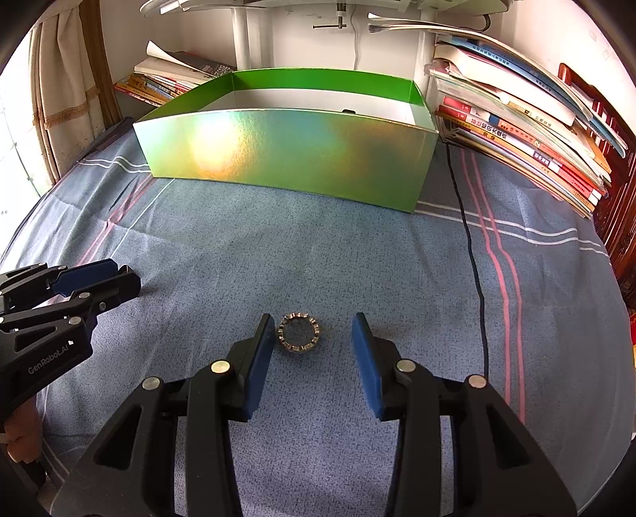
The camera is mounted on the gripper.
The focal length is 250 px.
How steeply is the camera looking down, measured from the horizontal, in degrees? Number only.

53

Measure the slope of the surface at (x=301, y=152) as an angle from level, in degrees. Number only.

89

